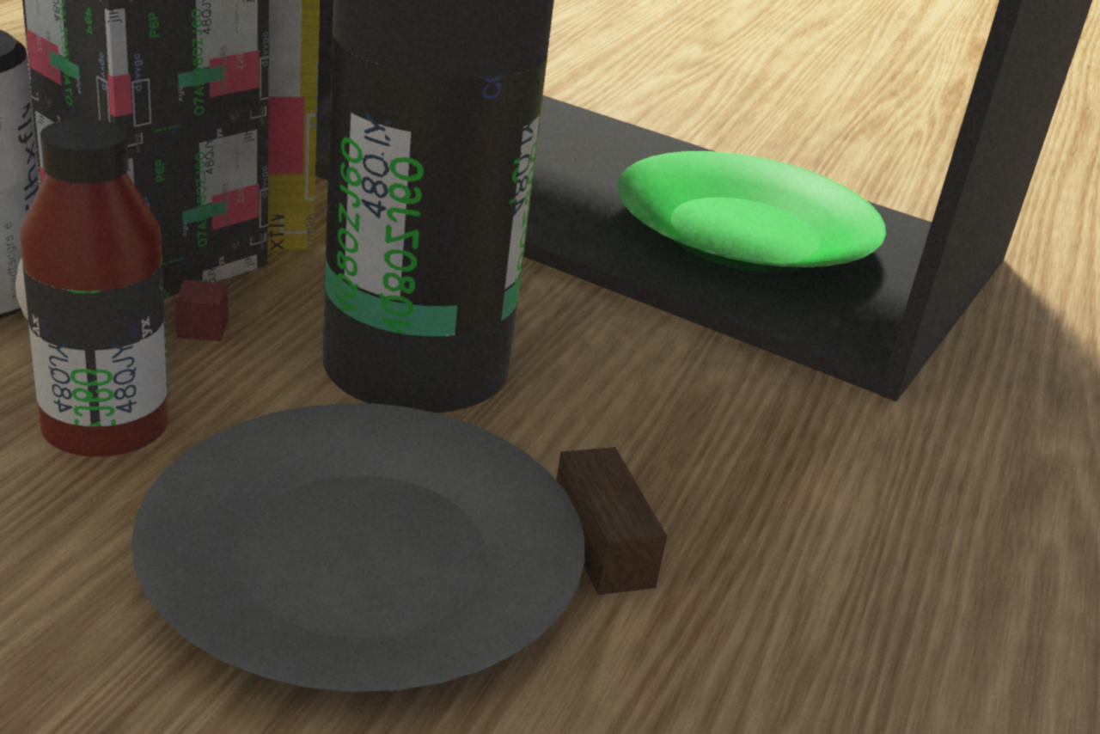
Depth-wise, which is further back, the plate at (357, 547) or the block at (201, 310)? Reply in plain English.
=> It's the block.
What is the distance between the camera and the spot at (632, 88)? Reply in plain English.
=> Looks like 97.6 cm.
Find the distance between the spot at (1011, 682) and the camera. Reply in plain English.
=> 46.3 cm, roughly.
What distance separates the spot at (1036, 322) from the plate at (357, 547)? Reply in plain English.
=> They're about 43.1 cm apart.
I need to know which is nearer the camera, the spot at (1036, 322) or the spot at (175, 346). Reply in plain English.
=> The spot at (175, 346) is nearer the lens.
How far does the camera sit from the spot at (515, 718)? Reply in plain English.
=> About 42.0 cm from the camera.
